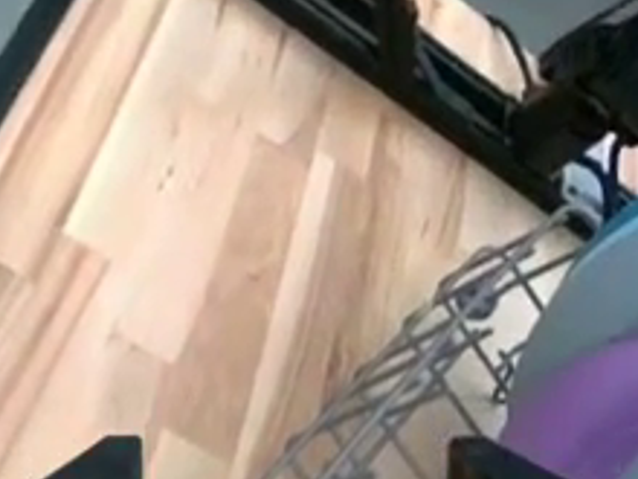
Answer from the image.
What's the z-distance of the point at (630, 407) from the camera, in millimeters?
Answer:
483 millimeters
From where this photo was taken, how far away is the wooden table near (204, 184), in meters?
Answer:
0.554 meters
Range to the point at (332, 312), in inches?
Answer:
22.4 inches
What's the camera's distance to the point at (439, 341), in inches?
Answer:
23.3 inches
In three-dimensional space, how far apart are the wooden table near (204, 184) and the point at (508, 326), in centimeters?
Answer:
24.8 centimeters
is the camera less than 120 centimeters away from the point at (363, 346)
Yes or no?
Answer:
yes
